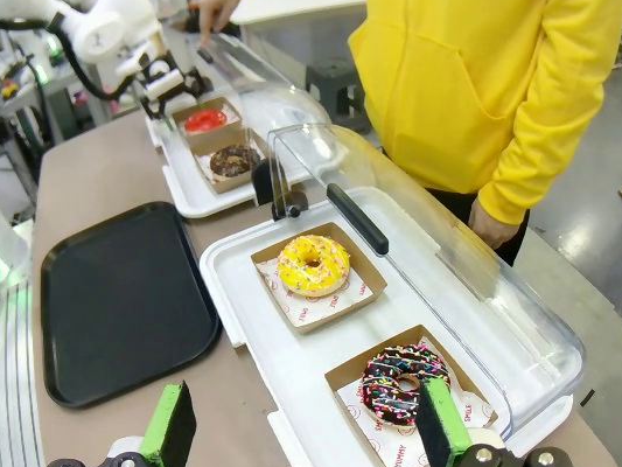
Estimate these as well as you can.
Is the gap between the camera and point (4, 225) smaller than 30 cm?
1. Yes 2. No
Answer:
2. No
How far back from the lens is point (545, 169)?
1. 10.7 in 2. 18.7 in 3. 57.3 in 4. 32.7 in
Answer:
2. 18.7 in
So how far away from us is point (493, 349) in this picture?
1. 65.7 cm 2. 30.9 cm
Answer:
2. 30.9 cm
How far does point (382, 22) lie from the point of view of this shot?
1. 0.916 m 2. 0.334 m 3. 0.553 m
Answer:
3. 0.553 m
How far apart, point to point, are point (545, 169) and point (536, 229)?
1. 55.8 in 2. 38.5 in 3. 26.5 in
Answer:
1. 55.8 in
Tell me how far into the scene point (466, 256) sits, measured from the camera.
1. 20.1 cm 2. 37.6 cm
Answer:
2. 37.6 cm
